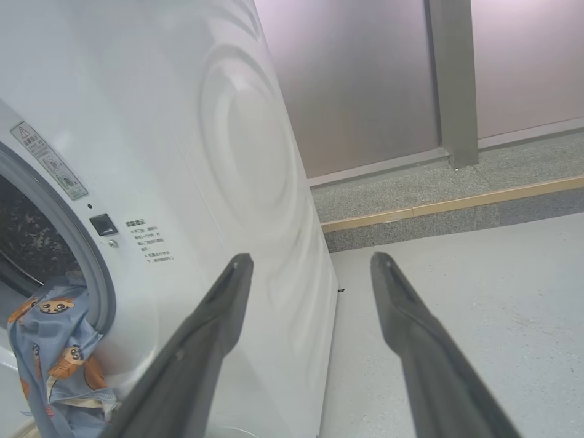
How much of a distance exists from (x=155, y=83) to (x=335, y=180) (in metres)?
0.885

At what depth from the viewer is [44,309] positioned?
1.338 feet

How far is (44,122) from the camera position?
0.824 feet

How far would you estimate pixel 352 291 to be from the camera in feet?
2.629

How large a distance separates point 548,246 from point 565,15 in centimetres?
69.9

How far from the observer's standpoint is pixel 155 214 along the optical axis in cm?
27.2

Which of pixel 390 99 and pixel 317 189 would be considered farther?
pixel 317 189

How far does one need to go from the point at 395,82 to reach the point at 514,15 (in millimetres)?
382

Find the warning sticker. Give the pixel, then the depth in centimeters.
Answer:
(50, 160), 28.9 centimeters

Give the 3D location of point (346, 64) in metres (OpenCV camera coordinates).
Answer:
(0.176, -0.508, 0.976)

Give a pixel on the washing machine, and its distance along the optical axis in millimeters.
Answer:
(216, 119), 357 millimeters

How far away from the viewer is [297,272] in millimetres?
527

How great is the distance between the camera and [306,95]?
1042 millimetres

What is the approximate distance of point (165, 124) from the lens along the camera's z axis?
0.913 feet

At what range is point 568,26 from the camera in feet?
2.672

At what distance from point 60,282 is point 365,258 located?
717 millimetres

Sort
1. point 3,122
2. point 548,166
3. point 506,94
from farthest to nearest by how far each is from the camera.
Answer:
1. point 506,94
2. point 548,166
3. point 3,122

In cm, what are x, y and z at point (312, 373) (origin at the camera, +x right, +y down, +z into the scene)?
(3.6, 26.6, 52.2)
